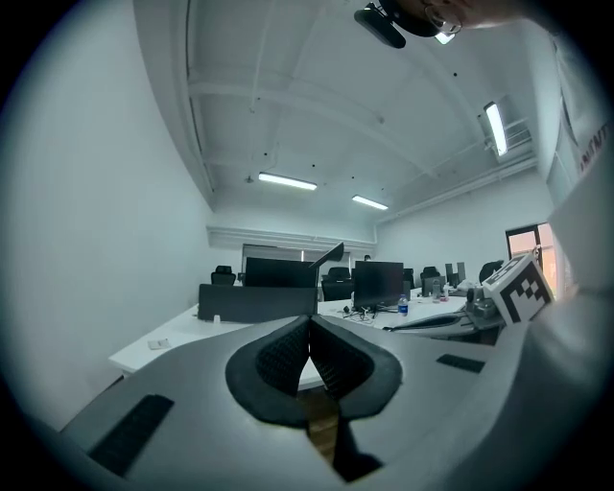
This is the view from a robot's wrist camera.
[INFO] distance the surface at (238, 222) to the surface at (329, 273): 2.79 m
[INFO] the surface at (319, 188) z-depth: 3.83 m
[INFO] closer to camera (the surface at (253, 152) vs the surface at (329, 273)): the surface at (329, 273)
